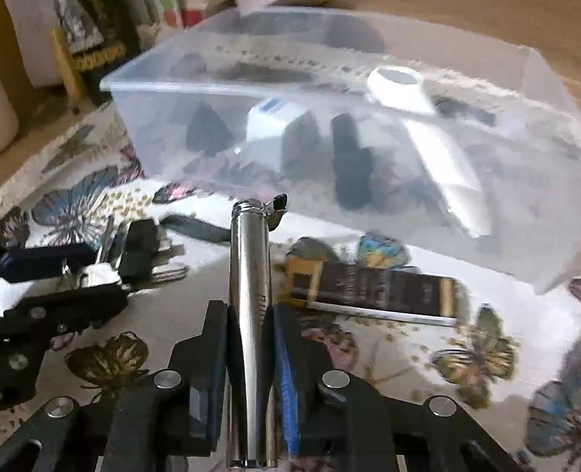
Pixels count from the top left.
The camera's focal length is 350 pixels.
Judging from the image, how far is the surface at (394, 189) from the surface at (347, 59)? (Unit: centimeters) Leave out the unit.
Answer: 19.9
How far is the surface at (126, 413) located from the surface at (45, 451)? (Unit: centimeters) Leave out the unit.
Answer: 2.1
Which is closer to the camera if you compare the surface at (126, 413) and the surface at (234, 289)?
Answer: surface at (126, 413)
